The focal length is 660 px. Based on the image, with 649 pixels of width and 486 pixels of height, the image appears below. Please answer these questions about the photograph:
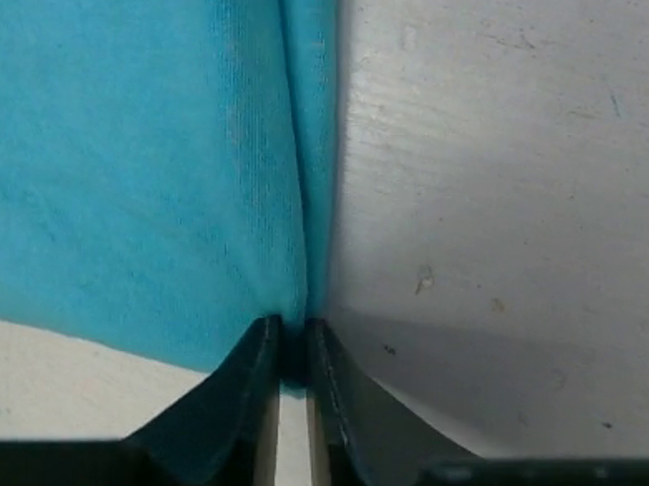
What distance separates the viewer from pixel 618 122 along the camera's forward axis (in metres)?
0.11

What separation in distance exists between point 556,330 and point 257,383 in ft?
0.19

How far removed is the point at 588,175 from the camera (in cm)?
11.3

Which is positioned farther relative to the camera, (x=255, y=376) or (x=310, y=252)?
(x=310, y=252)

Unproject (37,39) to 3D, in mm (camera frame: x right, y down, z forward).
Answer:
(-64, -46, 144)

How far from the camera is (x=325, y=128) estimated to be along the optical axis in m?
0.13

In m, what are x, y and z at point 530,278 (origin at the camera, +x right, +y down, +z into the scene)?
(0.039, 0.007, 0.125)

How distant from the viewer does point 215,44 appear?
123 millimetres

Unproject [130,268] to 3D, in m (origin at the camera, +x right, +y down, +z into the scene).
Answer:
(-0.048, 0.006, 0.159)

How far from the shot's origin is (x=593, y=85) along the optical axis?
0.11m

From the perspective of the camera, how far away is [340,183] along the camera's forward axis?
0.13 metres

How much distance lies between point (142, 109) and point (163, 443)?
0.08 m

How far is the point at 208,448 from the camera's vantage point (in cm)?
7.7

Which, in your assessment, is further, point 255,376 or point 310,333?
point 310,333

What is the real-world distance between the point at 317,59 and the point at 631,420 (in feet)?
0.30

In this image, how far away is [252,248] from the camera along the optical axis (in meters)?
0.14

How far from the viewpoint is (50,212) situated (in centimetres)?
16.4

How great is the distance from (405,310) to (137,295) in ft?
0.22

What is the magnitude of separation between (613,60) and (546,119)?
0.044 ft

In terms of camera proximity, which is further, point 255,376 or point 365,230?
point 365,230

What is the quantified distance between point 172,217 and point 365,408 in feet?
0.24
